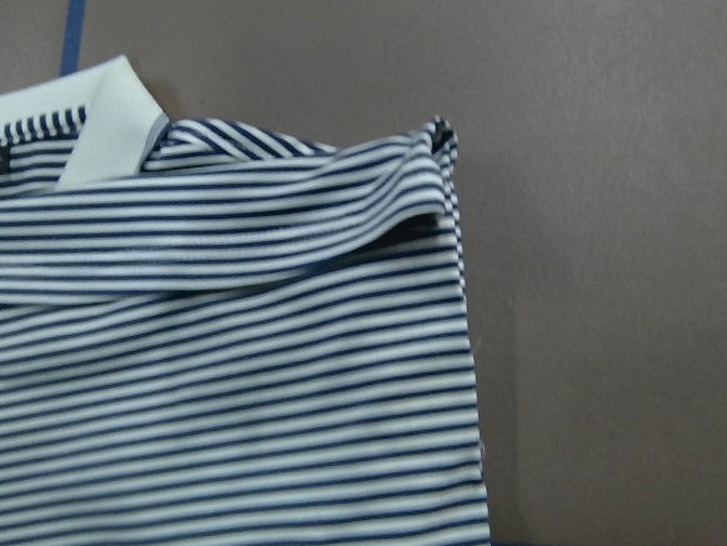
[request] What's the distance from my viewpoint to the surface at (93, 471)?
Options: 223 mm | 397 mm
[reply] 223 mm
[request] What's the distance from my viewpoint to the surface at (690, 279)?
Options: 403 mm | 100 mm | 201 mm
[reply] 201 mm
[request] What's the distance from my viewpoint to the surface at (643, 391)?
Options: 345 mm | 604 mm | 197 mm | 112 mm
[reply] 197 mm
